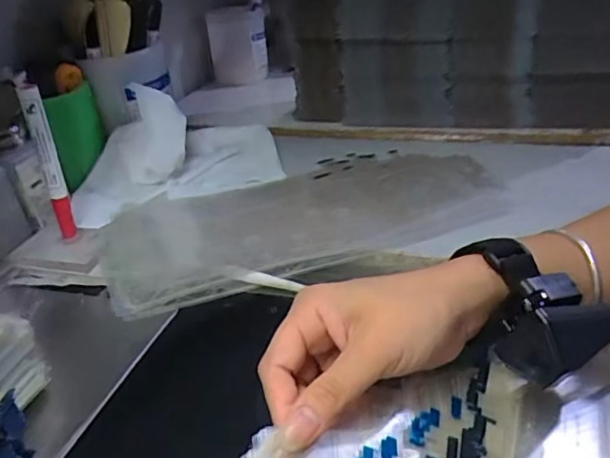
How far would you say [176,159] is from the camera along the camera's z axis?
1.951ft

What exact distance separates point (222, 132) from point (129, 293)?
0.317 metres

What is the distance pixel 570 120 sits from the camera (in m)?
0.608

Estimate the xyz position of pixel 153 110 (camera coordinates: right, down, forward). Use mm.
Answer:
(-166, -130, 577)

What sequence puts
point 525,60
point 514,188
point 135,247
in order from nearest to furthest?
point 135,247
point 514,188
point 525,60

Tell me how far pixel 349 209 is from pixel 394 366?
28.3 centimetres

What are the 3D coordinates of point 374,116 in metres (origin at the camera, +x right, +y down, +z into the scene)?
(0.094, -0.152, 0.712)

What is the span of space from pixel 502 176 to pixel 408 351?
0.356 m

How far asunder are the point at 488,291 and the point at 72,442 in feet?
0.831

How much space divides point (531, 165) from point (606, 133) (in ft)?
0.347

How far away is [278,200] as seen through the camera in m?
0.544

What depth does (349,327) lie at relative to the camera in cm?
25.7

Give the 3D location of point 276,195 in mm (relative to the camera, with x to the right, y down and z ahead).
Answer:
(-31, -35, 556)

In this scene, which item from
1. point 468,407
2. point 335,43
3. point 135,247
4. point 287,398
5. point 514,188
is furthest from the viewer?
point 335,43

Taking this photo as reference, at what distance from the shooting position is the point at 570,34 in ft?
1.866

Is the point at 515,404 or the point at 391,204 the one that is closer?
the point at 515,404

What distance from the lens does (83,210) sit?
560 mm

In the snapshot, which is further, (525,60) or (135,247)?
(525,60)

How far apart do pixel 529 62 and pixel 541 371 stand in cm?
45.1

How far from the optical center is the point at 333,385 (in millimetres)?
239

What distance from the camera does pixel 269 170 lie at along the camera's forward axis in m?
0.607

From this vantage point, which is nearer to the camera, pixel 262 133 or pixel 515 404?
pixel 515 404

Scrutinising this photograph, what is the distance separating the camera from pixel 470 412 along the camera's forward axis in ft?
0.899
